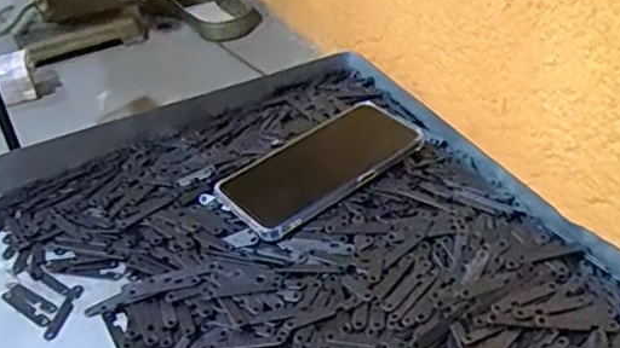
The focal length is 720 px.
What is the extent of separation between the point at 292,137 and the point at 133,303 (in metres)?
0.197

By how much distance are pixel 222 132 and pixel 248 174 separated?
8.8 centimetres

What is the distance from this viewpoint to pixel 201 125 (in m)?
0.677

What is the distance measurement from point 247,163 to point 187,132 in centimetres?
9.1

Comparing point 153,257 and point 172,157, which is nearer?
point 153,257

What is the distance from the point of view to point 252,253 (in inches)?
20.90

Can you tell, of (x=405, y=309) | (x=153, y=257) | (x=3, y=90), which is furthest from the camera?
(x=3, y=90)

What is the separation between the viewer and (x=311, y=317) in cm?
47.0

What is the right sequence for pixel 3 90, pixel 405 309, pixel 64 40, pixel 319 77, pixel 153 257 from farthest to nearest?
pixel 64 40
pixel 3 90
pixel 319 77
pixel 153 257
pixel 405 309

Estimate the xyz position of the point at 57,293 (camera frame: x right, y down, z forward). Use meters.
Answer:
(-0.186, 0.088, 0.535)

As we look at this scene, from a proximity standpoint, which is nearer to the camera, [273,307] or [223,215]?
[273,307]

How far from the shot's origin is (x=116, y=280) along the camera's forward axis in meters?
0.535

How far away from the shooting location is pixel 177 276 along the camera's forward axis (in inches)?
20.58

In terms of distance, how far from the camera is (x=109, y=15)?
2.712 meters

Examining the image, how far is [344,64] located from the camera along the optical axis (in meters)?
0.728

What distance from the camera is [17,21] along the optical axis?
2551 mm

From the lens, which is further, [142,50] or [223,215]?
[142,50]

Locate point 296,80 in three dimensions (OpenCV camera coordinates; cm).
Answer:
(-1.4, -9.4, 72.2)

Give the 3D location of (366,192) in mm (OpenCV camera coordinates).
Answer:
(44, 15, 561)

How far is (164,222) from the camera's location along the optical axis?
0.569m

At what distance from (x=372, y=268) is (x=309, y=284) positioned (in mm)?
45

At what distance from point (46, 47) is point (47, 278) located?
2285mm

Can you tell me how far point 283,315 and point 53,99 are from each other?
85.19 inches
